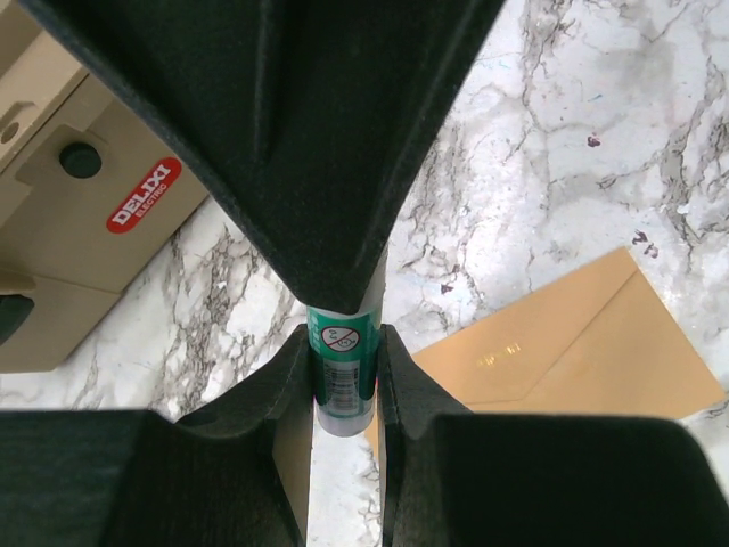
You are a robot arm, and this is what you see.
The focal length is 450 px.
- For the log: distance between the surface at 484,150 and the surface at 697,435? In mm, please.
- 240 millimetres
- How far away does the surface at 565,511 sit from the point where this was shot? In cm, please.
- 3 centimetres
